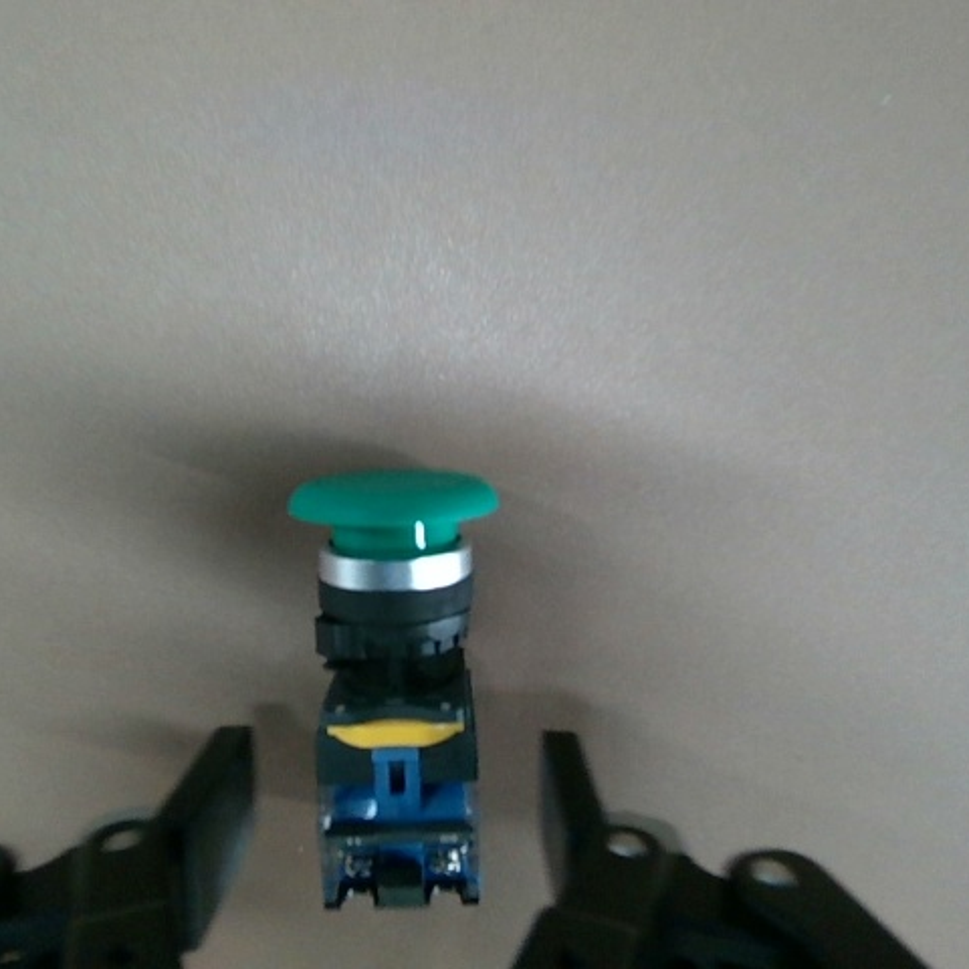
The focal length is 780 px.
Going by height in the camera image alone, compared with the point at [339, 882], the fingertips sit higher.
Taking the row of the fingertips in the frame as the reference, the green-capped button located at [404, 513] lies above it.
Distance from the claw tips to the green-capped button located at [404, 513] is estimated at 0.060 m.
